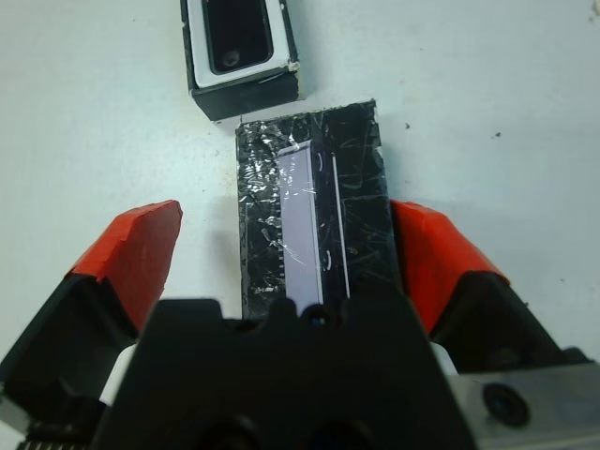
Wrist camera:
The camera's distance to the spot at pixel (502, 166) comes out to 10.9 centimetres.
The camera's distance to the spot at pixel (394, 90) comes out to 12.3 centimetres.
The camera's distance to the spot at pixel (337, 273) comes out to 9.3 centimetres.
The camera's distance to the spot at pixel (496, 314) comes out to 6.4 centimetres.
